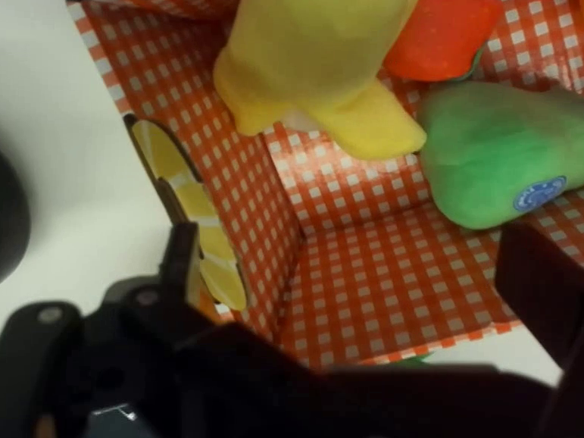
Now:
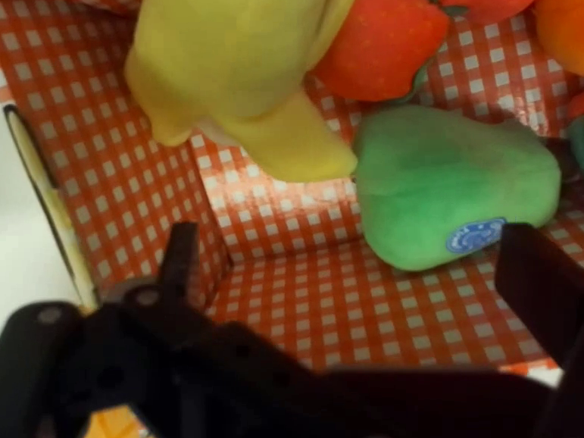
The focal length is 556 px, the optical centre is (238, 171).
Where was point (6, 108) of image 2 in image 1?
[127, 118]
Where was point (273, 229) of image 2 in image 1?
[341, 202]
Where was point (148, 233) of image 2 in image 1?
[241, 215]
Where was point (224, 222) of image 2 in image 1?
[296, 199]
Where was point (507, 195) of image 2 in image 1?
[565, 156]
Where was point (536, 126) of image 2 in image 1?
[580, 90]
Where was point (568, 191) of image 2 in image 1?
out of view
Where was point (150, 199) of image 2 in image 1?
[239, 185]
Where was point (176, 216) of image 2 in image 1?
[259, 198]
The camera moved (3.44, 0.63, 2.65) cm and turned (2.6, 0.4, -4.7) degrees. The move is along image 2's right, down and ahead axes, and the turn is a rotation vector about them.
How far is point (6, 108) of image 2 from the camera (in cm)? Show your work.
In image 1: (127, 118)
Lens distortion: small
With the camera's turn undone = (127, 118) rotated by (-2.6, -0.4, 4.7) degrees = (127, 134)
Shift in x = 127 − 6 = 121 px
Pixels from centre = 127 − 238 = -111 px
Depth = (focal length × move right − pixels from centre × move ahead) / shift = (556 × 3.44 − (-111) × 2.65) / 121 = (1912.64 − (-294.15)) / 121 = 2206.79 / 121 = 18.2 cm
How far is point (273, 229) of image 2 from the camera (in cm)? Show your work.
In image 1: (341, 202)
Lens distortion: small
With the camera's turn undone = (341, 202) rotated by (-2.6, -0.4, 4.7) degrees = (333, 236)
Shift in x = 333 − 273 = 60 px
Pixels from centre = 333 − 238 = 95 px
Depth = (focal length × move right − pixels from centre × move ahead) / shift = (556 × 3.44 − 95 × 2.65) / 60 = (1912.64 − 251.75) / 60 = 1660.89 / 60 = 27.7 cm
